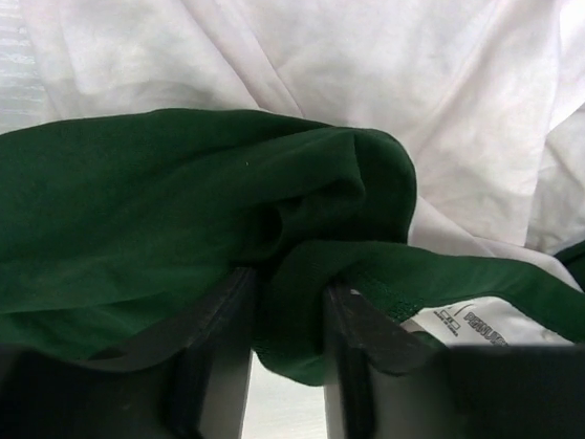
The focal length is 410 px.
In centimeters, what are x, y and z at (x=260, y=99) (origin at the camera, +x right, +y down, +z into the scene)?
(-1.4, -5.3, 18.3)

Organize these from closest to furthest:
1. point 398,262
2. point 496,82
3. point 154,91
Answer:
point 398,262
point 154,91
point 496,82

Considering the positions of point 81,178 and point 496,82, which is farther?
point 496,82

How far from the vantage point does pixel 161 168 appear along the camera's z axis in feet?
0.52

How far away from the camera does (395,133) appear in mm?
203

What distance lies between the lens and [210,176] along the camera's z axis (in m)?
0.15

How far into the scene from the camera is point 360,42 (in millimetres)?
180

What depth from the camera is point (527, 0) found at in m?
0.18

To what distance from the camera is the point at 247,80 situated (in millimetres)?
179

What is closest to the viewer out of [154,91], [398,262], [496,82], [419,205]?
[398,262]

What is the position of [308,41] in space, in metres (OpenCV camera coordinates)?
(0.007, -0.076, 0.177)

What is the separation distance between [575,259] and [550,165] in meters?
0.06

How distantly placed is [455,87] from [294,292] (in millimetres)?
130

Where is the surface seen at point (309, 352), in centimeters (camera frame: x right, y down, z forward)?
(0.6, 4.5, 13.8)

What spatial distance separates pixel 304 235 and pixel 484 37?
0.425ft

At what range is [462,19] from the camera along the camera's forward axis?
18.3 centimetres

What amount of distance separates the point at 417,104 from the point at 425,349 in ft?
0.49

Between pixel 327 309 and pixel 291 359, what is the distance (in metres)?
0.03

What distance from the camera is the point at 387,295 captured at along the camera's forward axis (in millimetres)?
148

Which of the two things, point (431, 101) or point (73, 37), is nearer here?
point (73, 37)

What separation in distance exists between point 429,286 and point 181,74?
0.410 feet

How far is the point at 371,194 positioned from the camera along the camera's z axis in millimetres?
159
